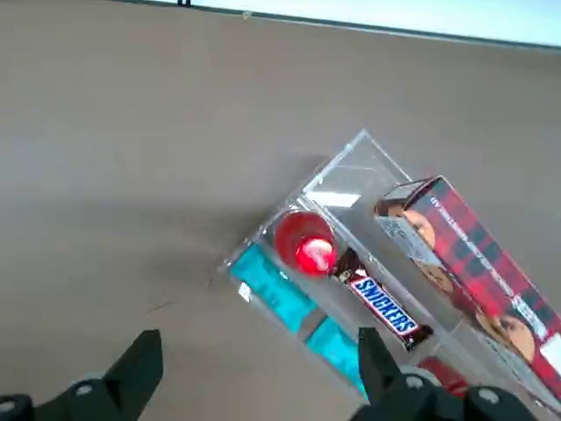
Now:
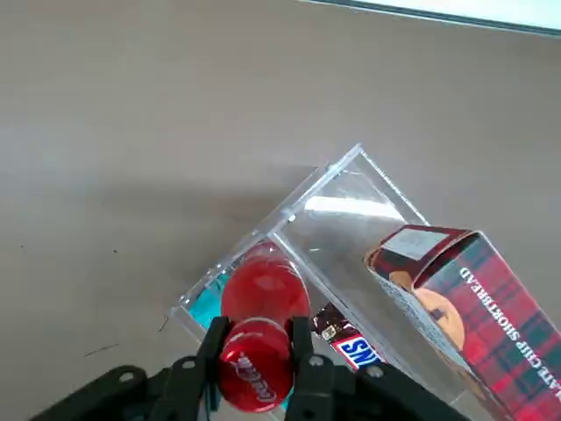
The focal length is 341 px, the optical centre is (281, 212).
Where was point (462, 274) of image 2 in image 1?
[432, 202]
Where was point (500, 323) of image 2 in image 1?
[456, 230]
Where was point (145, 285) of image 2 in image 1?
[194, 253]
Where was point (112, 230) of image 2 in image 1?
[166, 209]
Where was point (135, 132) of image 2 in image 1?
[183, 130]
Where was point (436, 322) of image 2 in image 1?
[417, 231]
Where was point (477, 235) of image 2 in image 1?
[440, 178]
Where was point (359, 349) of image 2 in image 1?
[368, 286]
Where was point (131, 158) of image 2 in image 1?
[181, 151]
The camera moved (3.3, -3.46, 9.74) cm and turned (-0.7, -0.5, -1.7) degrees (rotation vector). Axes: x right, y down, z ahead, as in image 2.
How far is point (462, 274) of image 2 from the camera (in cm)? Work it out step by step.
Match in image 1: (432, 202)
Lens distortion: small
With the camera's turn undone = (432, 202) rotated by (0.7, 0.5, 1.7) degrees = (436, 202)
Shift in y = 202 - 274 = -72 px
Pixels from centre = 202 - 212 = -10 px
Depth = (focal length * move down - pixels from centre * move ahead) / shift = (341 * (-3.46) - (-10) * 9.74) / (-72) = (-1179.86 - (-97.4)) / (-72) = -1082.46 / (-72) = 15.0 cm
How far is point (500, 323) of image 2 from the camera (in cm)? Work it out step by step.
Match in image 1: (456, 230)
Lens distortion: small
With the camera's turn undone = (456, 230) rotated by (0.7, 0.5, 1.7) degrees = (459, 231)
Shift in y = 231 - 323 = -92 px
Pixels from centre = 231 - 212 = 19 px
Depth = (focal length * move down - pixels from centre * move ahead) / shift = (341 * (-3.46) - 19 * 9.74) / (-92) = (-1179.86 - 185.06) / (-92) = -1364.92 / (-92) = 14.8 cm
